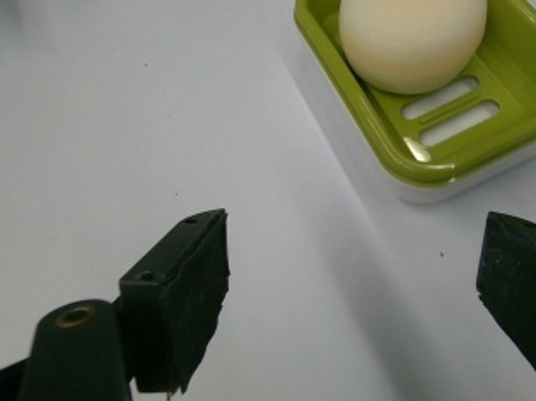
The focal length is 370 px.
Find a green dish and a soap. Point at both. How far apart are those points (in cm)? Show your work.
Green dish: pixel (530, 72), depth: about 17.4 cm
Soap: pixel (412, 38), depth: about 16.1 cm
Offset in the image plane: about 6.0 cm
Depth offset = 17.4 - 16.1 = 1.3 cm
Straight-line distance = sqrt(offset in the image plane^2 + depth offset^2) = sqrt(6.0^2 + 1.3^2) = 6.1 cm
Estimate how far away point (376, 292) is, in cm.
16.5
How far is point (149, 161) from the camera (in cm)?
21.1
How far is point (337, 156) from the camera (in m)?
0.192
